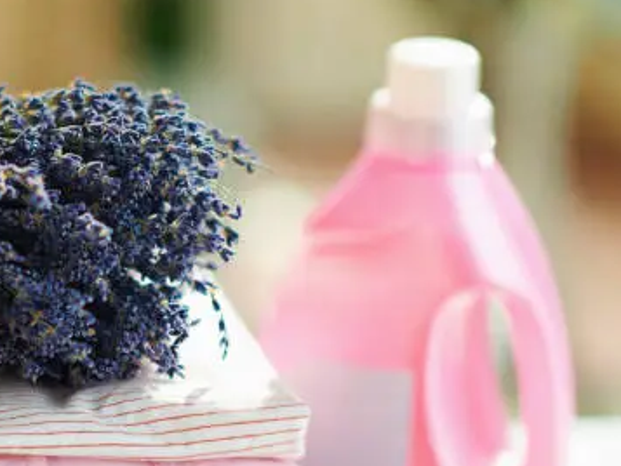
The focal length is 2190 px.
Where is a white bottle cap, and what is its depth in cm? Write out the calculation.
Location: (432, 99)
Edge pixels: (404, 152), (461, 42)
Apparent size = sqrt((461 - 404)**2 + (152 - 42)**2) = 124 px
Real size ~ 5.5 cm
Distance from the camera = focal length * real size / apparent size = 2190 * 5.5 / 124 = 97.1 cm
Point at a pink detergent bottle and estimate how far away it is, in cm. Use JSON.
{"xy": [423, 386], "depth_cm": 96.7}
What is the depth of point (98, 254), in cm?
87.0
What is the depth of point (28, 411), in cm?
88.5
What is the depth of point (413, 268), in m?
0.974
